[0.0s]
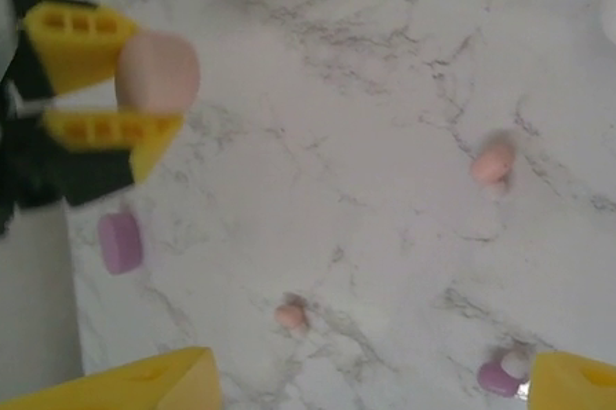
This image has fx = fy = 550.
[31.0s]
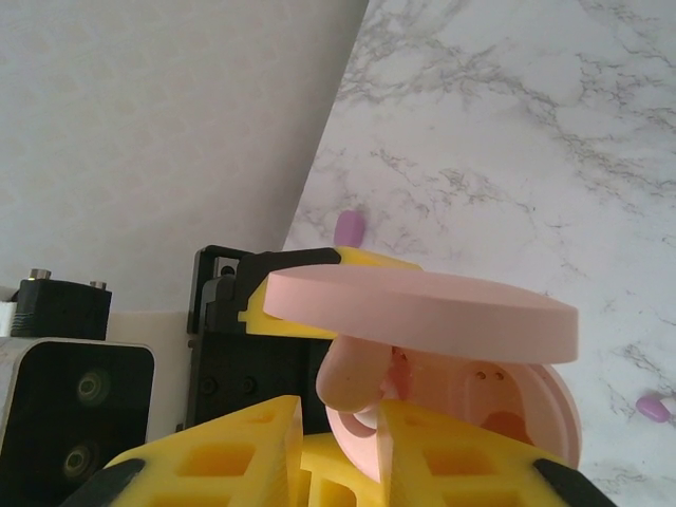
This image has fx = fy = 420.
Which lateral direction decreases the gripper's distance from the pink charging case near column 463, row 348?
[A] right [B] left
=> A
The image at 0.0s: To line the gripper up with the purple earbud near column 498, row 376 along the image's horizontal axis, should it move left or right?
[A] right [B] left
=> A
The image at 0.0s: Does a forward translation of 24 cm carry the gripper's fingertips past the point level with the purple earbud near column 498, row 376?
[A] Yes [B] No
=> A
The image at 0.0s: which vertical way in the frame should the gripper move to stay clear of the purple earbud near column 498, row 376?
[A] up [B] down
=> A
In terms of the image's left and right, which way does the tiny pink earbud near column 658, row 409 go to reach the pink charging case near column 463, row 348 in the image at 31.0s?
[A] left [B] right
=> A
